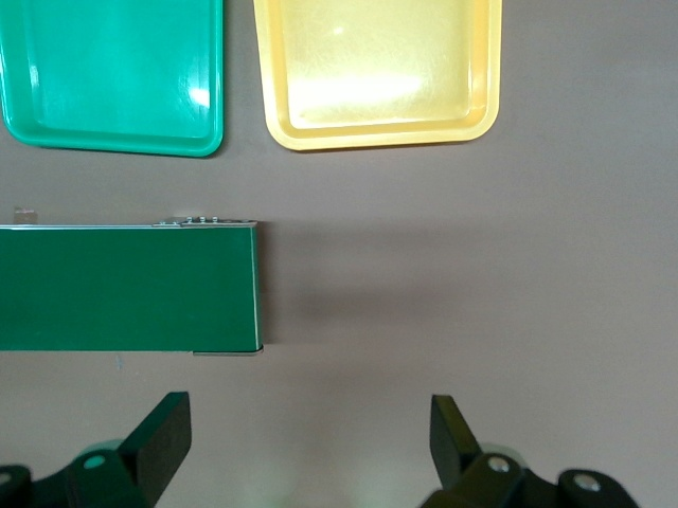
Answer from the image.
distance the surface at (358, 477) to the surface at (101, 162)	0.563 metres
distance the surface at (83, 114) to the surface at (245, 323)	0.318 metres
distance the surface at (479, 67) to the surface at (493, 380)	0.408 metres
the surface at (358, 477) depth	0.611 metres
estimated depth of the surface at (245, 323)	0.480 metres
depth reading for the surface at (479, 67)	0.466 metres
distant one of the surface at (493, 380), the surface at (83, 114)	the surface at (493, 380)
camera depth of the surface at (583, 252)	0.526 metres
